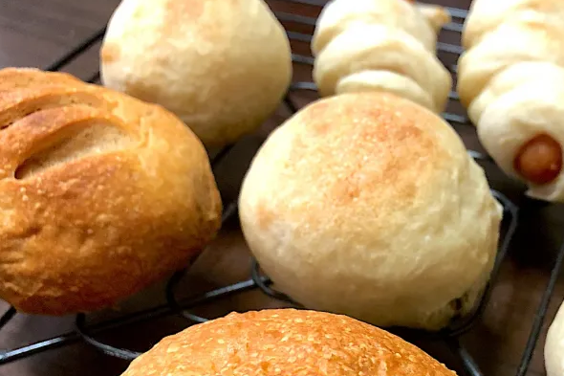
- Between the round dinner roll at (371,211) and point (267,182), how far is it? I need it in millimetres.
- Around 34 millimetres, point to point.
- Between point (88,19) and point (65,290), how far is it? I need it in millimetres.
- Around 189 millimetres, point to point.
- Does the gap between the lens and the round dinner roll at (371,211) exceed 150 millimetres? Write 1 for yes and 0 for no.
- 1
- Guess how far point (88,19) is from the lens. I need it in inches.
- Somewhere near 16.3 inches.
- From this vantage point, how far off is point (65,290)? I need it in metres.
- Close to 0.271 metres.
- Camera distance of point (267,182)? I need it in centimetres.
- It's 27.8 centimetres away.
